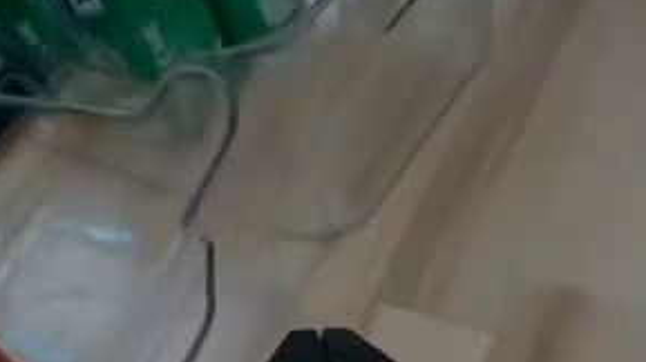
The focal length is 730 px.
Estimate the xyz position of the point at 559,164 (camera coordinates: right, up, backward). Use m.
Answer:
(0.089, 0.006, -0.288)

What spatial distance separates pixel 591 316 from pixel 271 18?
0.606 feet

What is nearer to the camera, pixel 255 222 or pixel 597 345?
pixel 597 345

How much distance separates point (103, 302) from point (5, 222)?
0.09 metres

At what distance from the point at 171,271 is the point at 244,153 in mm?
68

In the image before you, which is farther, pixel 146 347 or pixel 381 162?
pixel 381 162

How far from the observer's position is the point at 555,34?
1.102 feet

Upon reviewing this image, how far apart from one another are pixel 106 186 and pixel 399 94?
145 millimetres

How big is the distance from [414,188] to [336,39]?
0.11 metres

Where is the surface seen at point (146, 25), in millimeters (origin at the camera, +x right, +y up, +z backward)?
(-73, 63, -296)

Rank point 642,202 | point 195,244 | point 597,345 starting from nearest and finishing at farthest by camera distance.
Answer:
point 597,345 → point 642,202 → point 195,244

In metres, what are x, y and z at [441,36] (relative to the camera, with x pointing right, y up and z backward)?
(0.054, 0.067, -0.355)

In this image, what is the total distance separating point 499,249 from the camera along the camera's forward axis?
268 mm

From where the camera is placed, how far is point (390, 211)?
0.956ft

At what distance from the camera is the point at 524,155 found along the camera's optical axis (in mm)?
295

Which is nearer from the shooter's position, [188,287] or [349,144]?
[188,287]

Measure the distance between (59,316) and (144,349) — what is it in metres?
0.05

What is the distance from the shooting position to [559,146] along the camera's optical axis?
29.3 centimetres

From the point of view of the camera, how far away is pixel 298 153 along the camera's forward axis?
1.073 feet

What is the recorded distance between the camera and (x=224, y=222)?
0.31 metres

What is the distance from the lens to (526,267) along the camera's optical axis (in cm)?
26.1

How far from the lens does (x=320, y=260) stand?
11.16 inches

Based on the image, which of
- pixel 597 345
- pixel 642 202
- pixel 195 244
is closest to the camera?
pixel 597 345
